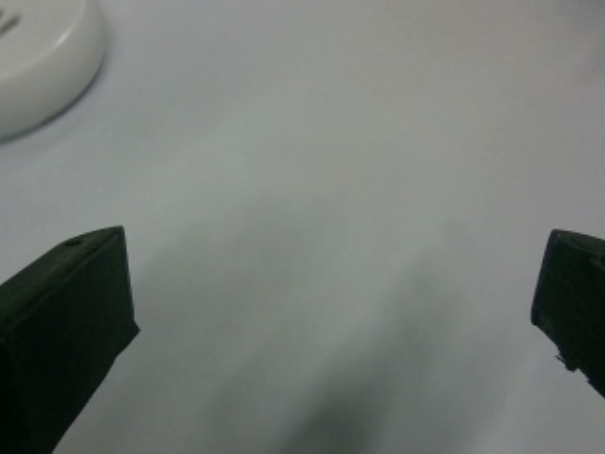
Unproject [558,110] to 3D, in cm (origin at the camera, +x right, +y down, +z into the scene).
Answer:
(13.1, -6.0, 21.2)

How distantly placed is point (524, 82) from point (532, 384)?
0.523 ft

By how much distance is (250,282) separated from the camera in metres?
0.152

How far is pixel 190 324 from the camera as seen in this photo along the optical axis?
143mm

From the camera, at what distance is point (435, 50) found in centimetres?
23.0

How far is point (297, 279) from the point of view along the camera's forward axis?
15.5cm

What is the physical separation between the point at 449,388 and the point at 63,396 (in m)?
0.118

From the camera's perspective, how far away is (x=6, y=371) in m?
0.056

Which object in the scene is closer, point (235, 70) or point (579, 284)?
point (579, 284)

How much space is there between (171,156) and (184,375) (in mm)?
93

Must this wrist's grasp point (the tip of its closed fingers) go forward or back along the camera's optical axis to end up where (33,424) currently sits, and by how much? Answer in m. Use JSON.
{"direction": "back", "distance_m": 0.053}

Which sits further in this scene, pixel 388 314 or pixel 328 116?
pixel 328 116

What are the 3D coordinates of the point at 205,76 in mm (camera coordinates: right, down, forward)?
(-49, -76, 206)

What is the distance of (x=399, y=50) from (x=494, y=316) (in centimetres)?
15.2

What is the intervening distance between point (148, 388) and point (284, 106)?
0.446 ft

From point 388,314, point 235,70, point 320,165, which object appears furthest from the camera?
point 235,70

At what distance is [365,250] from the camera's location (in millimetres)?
163

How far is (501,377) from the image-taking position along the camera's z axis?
0.143 meters

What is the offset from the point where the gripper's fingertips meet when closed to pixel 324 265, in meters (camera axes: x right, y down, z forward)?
(0.001, 0.007, 0.045)

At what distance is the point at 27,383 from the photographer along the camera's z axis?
59 millimetres

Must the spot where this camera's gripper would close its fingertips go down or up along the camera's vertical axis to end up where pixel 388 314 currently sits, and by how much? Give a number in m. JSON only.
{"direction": "down", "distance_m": 0.025}

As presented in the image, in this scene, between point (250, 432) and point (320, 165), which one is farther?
point (320, 165)

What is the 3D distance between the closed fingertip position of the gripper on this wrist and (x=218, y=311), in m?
0.054

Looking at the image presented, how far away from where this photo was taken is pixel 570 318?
3.16 inches

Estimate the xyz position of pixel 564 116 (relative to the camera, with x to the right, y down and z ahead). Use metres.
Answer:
(0.133, -0.056, 0.210)

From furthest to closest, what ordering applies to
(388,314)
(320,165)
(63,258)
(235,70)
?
(235,70) → (320,165) → (388,314) → (63,258)

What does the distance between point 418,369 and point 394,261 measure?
0.041 m
